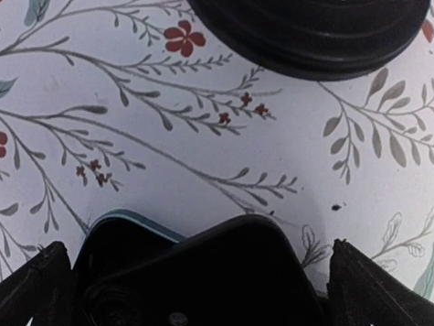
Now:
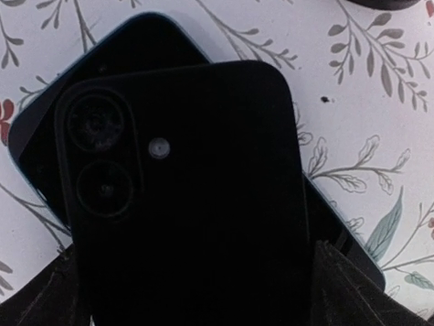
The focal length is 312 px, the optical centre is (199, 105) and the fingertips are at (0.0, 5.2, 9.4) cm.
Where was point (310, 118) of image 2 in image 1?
[325, 231]
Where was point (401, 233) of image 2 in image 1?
out of view
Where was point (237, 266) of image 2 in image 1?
out of view
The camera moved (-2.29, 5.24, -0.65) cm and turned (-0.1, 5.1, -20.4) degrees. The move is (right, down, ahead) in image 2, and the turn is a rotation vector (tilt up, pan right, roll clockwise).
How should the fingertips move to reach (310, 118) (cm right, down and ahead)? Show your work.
Same point in image 1: (325, 231)
Lens distortion: too large to triangulate
Estimated depth ≈ 11.1 cm
Right of the camera ≈ 4.1 cm
Down from the camera ≈ 0.5 cm
Offset = (right, down, depth) - fingertips = (4.1, 0.5, 11.1) - (0.0, 5.2, 9.4) = (4.1, -4.7, 1.7) cm
Is that point where the fingertips would close? no
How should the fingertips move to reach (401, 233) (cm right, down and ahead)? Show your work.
Same point in image 1: out of view, so can't triangulate
Estimated depth ≈ 10.8 cm
Right of the camera ≈ 8.7 cm
Down from the camera ≈ 5.6 cm
Offset = (right, down, depth) - fingertips = (8.7, 5.6, 10.8) - (0.0, 5.2, 9.4) = (8.7, 0.4, 1.4) cm
Is that point where the fingertips would close? no
